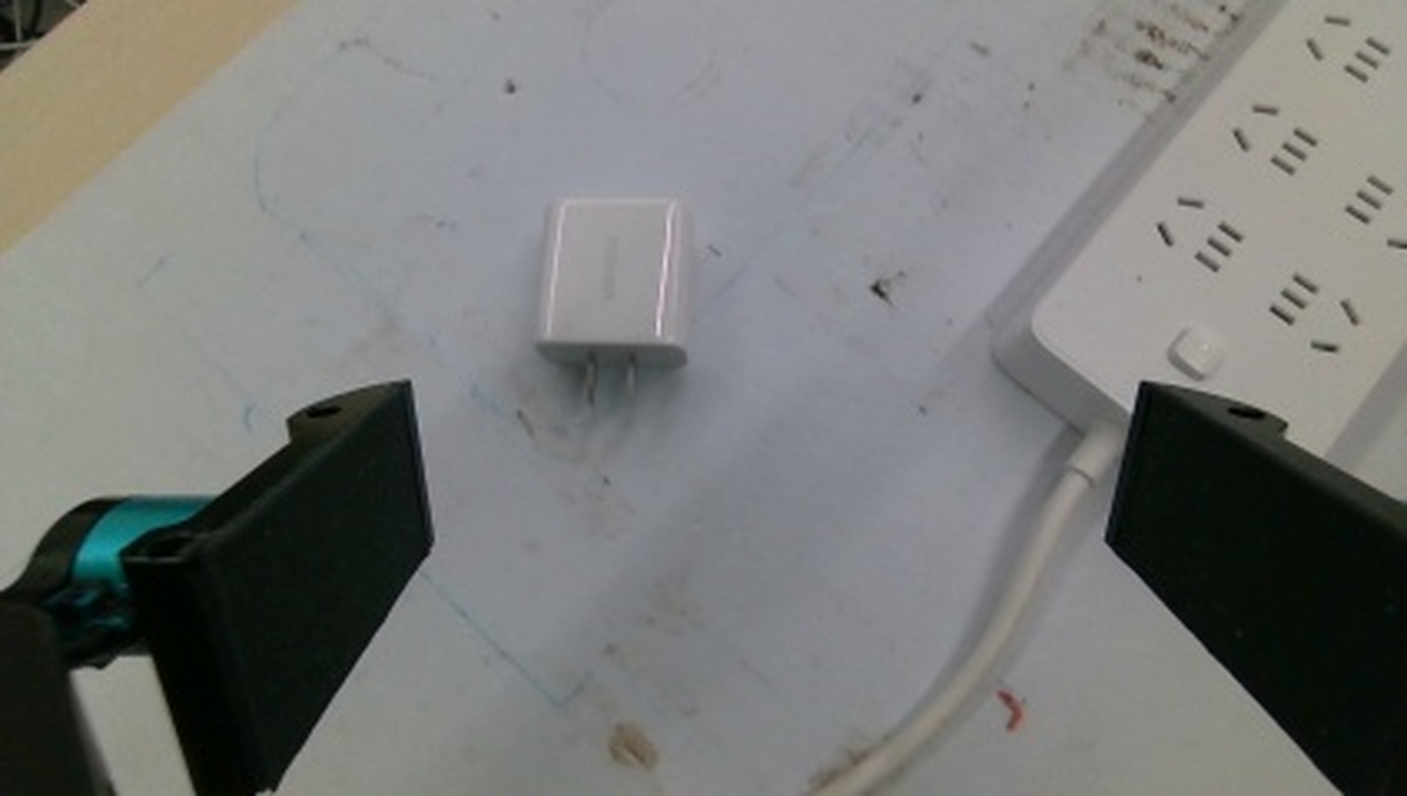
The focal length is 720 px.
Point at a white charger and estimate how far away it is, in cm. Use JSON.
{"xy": [612, 306], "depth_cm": 22.3}
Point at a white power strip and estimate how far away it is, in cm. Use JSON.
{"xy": [1222, 290], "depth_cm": 21.1}
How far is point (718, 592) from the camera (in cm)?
22.2
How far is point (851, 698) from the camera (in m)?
0.214
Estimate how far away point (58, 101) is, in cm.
27.4
